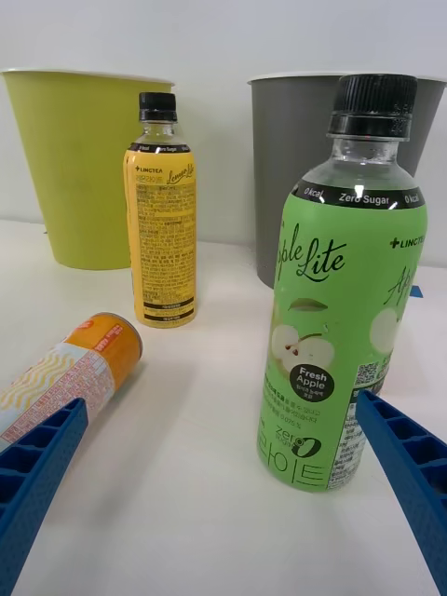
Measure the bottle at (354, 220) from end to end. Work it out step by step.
Physical span ≈ 20.3 cm
Opposite edges: (295, 486), (387, 75)
Apparent span = √((387 − 295)² + (486 − 75)²) = 421 px
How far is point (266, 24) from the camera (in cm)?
45.9
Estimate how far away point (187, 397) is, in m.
0.277
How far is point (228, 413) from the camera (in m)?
0.264
